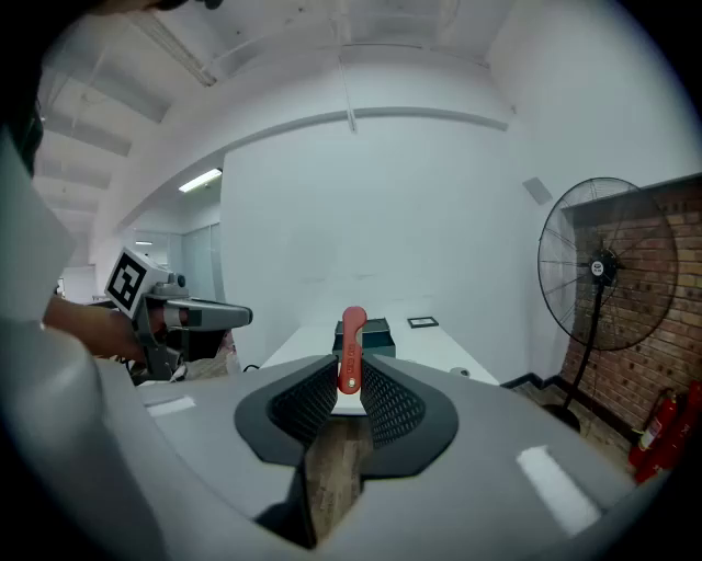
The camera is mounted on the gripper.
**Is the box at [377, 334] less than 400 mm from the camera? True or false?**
false

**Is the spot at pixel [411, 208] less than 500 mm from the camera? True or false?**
false

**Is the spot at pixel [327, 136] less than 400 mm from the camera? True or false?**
false

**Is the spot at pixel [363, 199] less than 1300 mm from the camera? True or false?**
true

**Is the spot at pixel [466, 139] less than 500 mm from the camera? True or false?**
false

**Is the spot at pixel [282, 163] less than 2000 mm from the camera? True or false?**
true

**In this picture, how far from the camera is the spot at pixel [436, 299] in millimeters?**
about 922 mm

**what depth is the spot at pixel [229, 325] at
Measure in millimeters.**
about 176 mm

